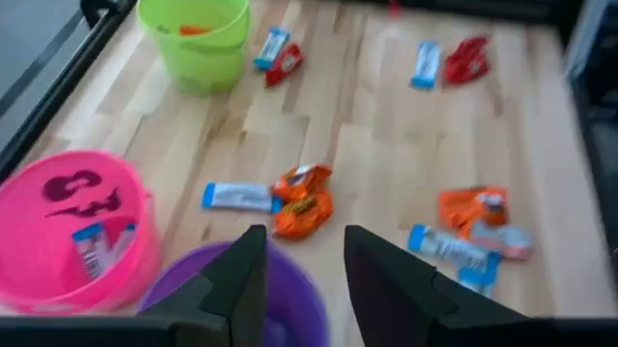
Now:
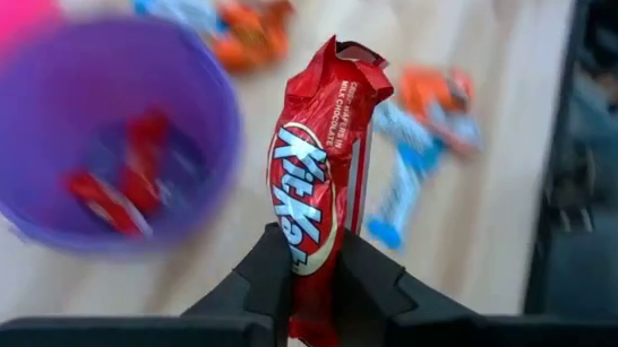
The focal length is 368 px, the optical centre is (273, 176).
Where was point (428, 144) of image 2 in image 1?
[484, 259]
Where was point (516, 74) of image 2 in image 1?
[541, 167]
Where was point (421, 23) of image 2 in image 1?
[439, 148]
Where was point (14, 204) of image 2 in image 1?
out of view
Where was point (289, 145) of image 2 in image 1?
out of view
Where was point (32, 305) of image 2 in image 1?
out of view
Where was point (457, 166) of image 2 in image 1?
[518, 272]
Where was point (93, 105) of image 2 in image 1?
hidden
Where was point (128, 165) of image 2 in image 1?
out of view
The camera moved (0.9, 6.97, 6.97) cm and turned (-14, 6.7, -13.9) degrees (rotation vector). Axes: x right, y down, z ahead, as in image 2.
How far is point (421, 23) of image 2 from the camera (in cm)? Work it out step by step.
Match in image 1: (439, 148)
Lens distortion: small
Corrected for the turn = (439, 148) rotated by (14, -6.7, 13.9) degrees = (407, 95)
Shift in y = 95 − 23 = 72 px
Pixels from centre = 95 − 176 = -81 px
Depth = (focal length × move down − pixels from centre × move ahead) / shift = (368 × 6.97 − (-81) × 6.97) / 72 = (2564.96 − (-564.57)) / 72 = 3129.53 / 72 = 43.5 cm
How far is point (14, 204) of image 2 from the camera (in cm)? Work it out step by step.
Match in image 1: out of view, so can't triangulate
Depth by eye ≈ 19.2 cm
